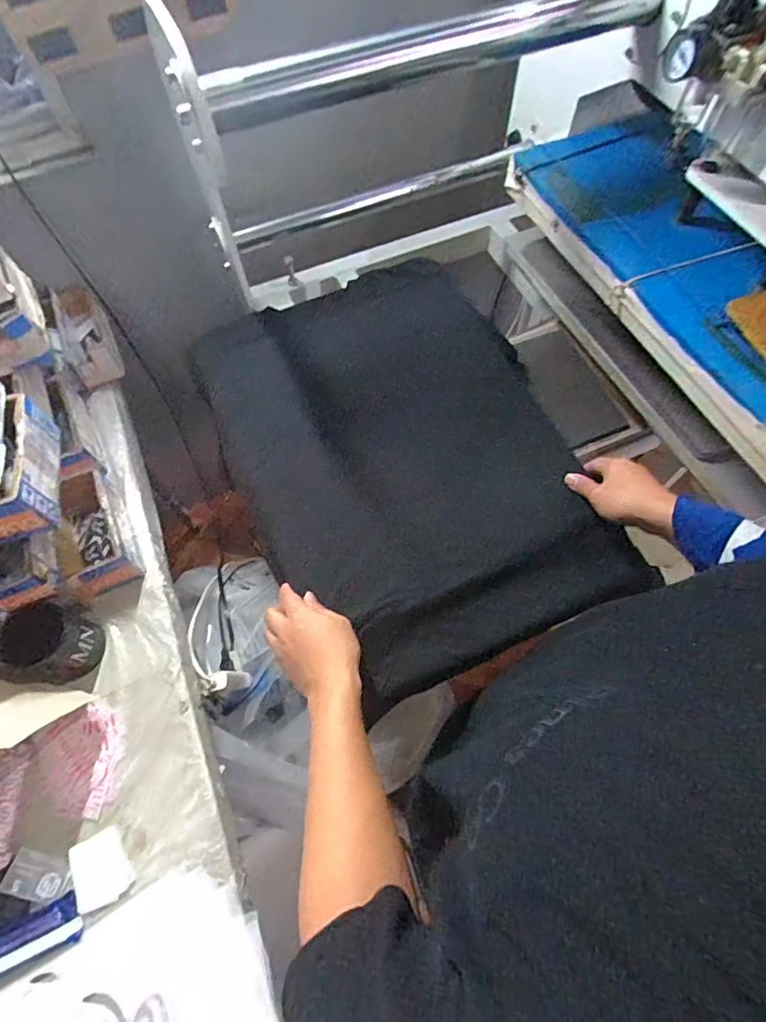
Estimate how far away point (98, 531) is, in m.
0.71
